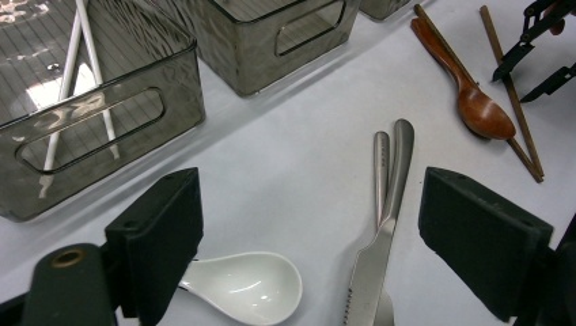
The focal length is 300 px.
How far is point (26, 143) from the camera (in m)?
0.155
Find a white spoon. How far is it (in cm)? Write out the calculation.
Pixel: (245, 288)
Endpoints: (184, 288), (302, 288)
Size in the image = 302 - 184 = 118 px
True size ≈ 7.4 cm
Distance = focal length × true size / size in the image = 300 × 7.4 / 118 = 18.8 cm
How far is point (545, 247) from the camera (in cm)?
6.2
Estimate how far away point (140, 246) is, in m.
0.063
